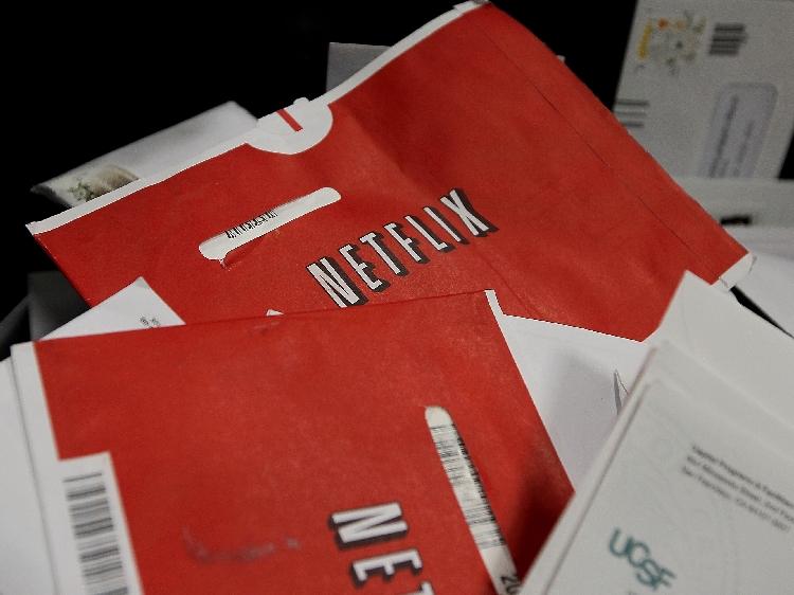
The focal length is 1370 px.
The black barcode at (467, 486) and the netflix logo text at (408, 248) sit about 10.6 centimeters from each other.
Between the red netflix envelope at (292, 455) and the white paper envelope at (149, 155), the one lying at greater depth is the white paper envelope.
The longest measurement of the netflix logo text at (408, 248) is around 6.1 centimeters.
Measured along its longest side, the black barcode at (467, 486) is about 4.0 centimeters.
